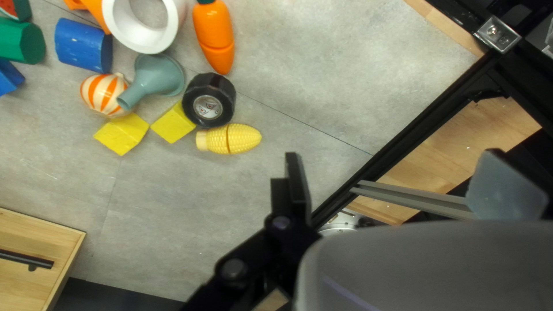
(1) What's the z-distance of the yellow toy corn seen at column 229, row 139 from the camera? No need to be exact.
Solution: About 36cm.
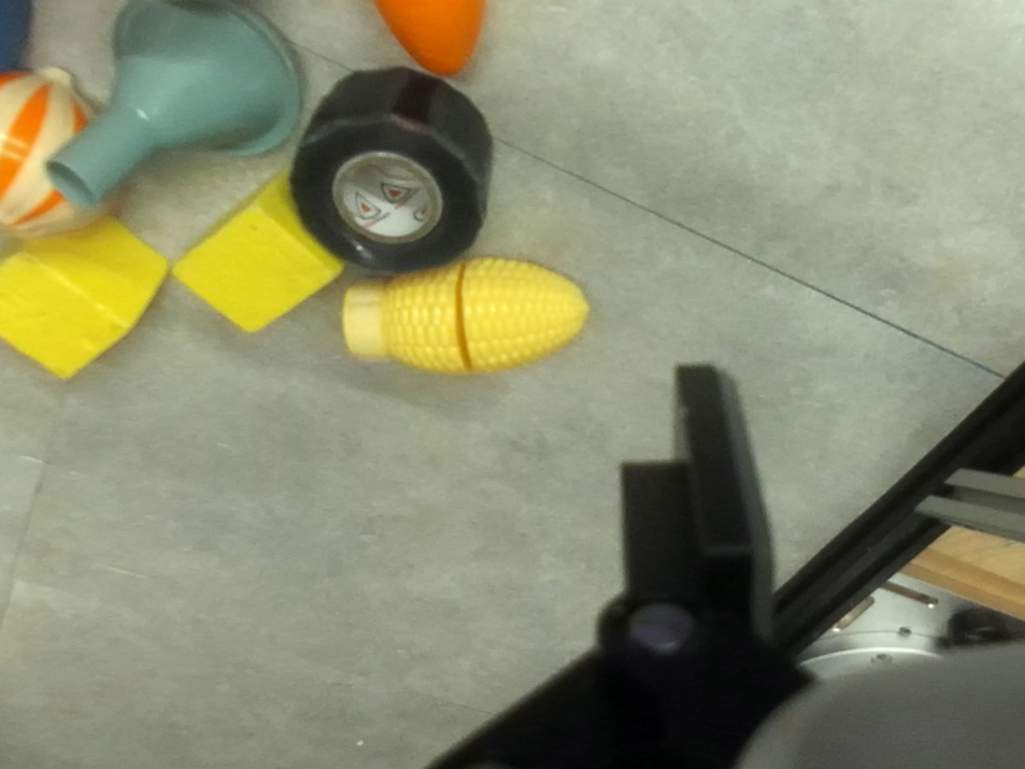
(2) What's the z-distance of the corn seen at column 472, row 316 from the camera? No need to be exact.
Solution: About 36cm.
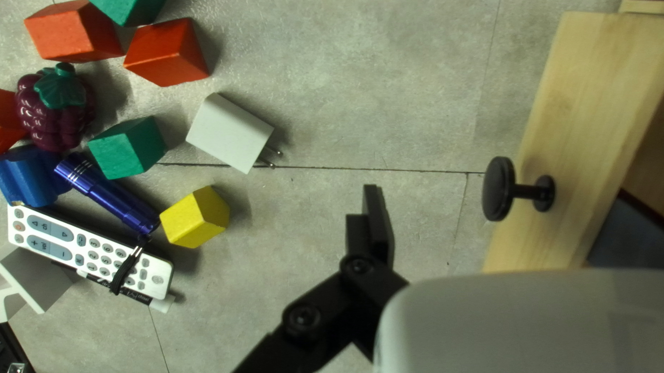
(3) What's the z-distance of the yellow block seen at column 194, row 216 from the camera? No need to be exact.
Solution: About 29cm.
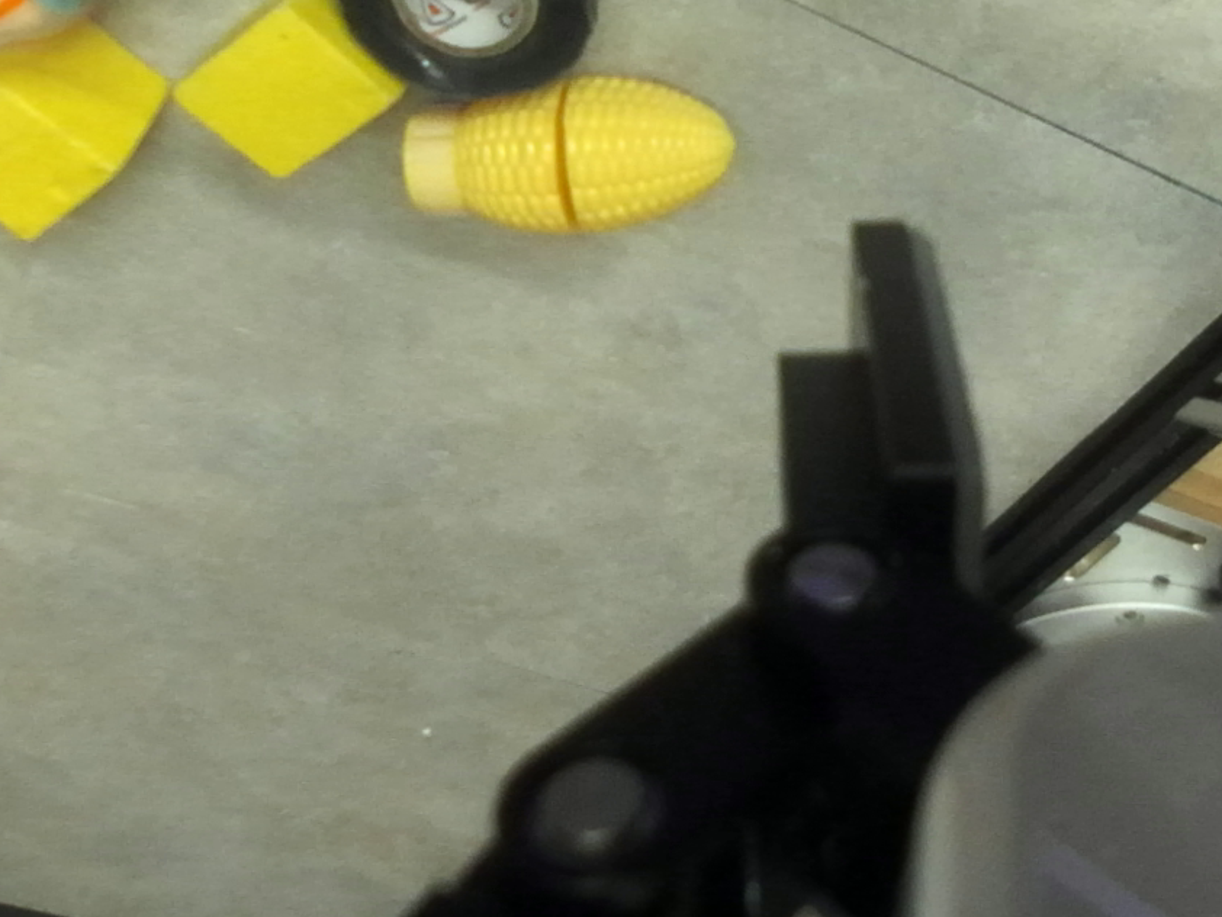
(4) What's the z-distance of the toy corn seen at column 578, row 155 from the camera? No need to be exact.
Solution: About 37cm.
